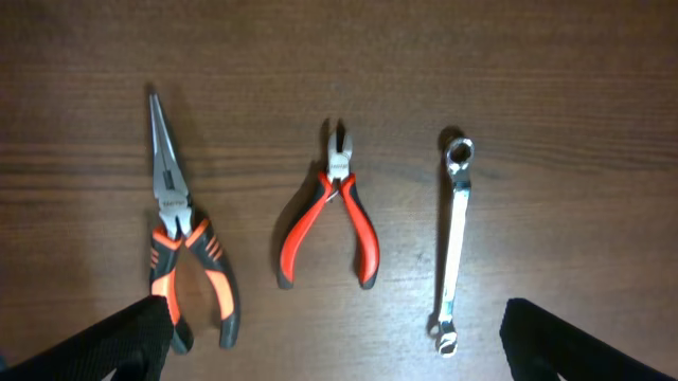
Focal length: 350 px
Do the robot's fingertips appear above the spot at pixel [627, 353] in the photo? Yes.
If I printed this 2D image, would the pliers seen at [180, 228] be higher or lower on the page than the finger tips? Higher.
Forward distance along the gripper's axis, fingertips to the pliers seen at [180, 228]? Approx. 4.1 inches.
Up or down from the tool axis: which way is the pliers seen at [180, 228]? Down.
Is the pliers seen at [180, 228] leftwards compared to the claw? Yes.
